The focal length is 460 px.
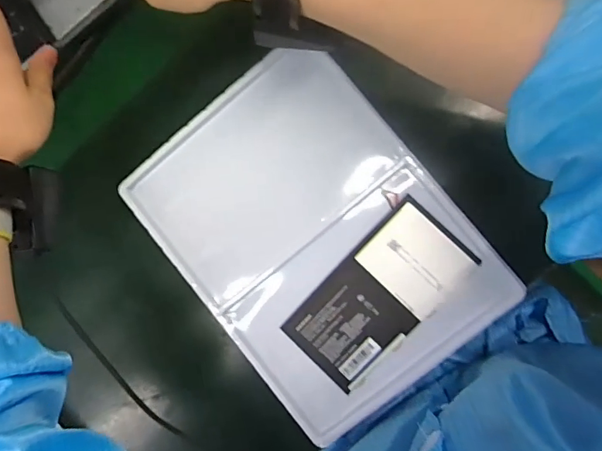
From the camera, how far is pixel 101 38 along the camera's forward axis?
0.476m

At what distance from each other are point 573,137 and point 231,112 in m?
0.299

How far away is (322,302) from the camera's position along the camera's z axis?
1.428ft

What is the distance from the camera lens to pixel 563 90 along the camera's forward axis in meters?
0.250

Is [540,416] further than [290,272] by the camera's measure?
No

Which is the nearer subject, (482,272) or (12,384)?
(12,384)

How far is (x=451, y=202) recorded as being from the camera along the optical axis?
16.66 inches

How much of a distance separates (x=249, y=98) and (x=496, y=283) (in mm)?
287

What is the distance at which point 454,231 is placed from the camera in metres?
0.424

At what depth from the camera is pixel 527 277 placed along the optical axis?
417 mm

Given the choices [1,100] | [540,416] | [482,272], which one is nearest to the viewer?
[540,416]

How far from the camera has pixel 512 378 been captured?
31.3cm

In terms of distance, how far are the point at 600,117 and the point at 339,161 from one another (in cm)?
23.5

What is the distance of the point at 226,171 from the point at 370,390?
251 mm

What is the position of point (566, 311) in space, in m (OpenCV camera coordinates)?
(0.295, 0.097, 0.511)

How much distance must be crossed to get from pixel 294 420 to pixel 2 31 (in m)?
0.417

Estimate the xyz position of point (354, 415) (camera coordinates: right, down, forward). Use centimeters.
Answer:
(5.1, 18.1, 42.6)

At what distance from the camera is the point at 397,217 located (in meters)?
0.433

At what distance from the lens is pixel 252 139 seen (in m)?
0.453

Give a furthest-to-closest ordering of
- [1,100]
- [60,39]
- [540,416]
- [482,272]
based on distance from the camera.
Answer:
[60,39], [482,272], [1,100], [540,416]

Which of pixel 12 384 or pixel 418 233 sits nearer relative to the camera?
pixel 12 384

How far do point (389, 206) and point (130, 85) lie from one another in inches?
11.31

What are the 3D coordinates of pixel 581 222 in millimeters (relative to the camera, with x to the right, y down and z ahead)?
(145, -1, 241)
